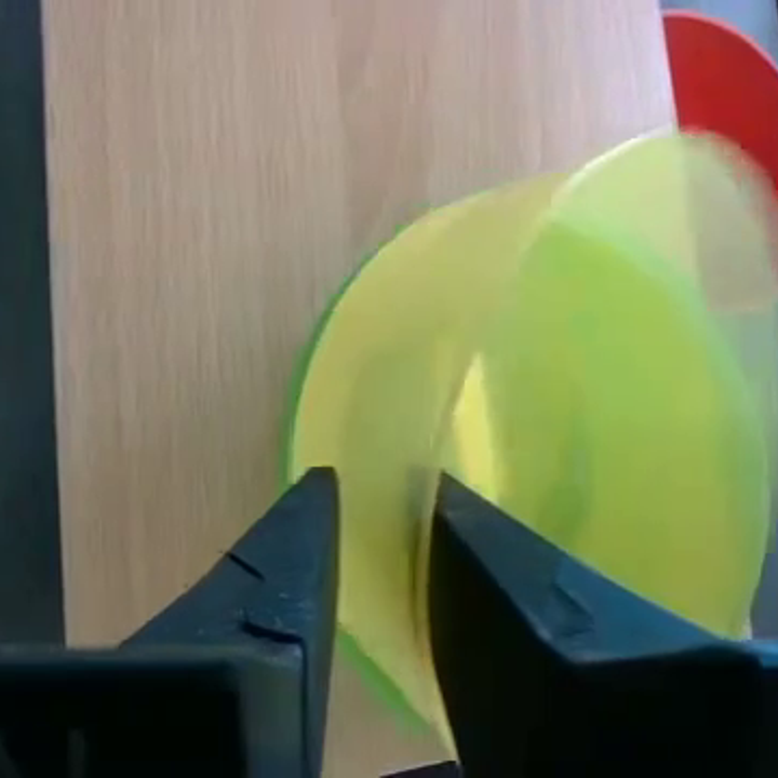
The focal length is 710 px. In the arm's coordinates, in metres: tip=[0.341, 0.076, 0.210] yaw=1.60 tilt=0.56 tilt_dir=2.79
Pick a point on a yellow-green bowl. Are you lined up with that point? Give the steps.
Yellow-green bowl: pixel (608, 411)
Where the gripper would land: (236, 508)
Error right in the picture: about 0.050 m
Error up in the picture: about 0.019 m
Picture right, in the arm's axes = (cos(yaw), sin(yaw)) = (cos(1.60), sin(1.60)) = (-0.029, 1.000)
Picture up, in the arm's axes = (-sin(yaw), cos(yaw)) = (-1.000, -0.029)
Move = error right * picture right + error up * picture up = 0.050 * (-0.029, 1.000) + 0.019 * (-1.000, -0.029) = (-0.020, 0.049) m
New position = tip + move = (0.341, 0.076) + (-0.020, 0.049) = (0.321, 0.125) m
Distance to move = sqrt((-0.020)^2 + 0.049^2) = 0.053 m
Lined up (within 0.02 m)? 0.053 >= 0.02, so no
